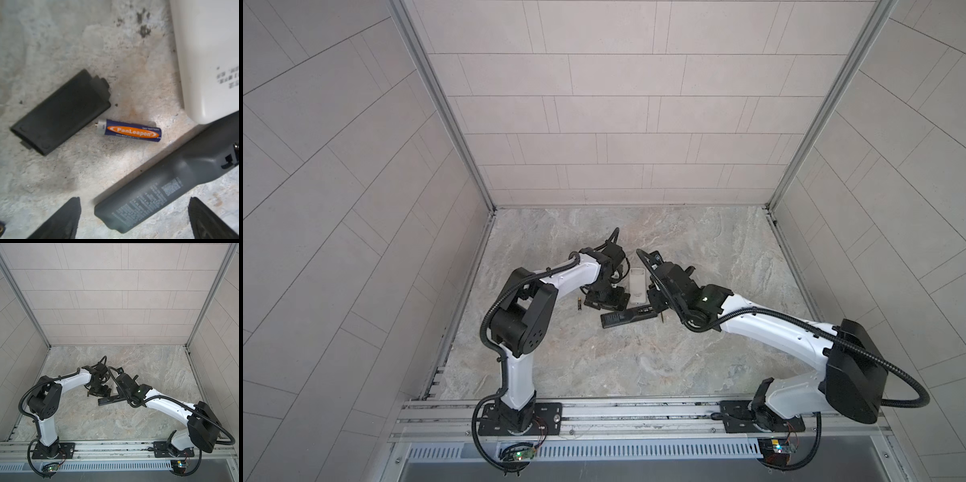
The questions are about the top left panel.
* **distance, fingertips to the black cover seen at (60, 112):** 7.4 cm
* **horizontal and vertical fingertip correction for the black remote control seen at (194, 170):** right by 4.7 cm, then up by 1.3 cm
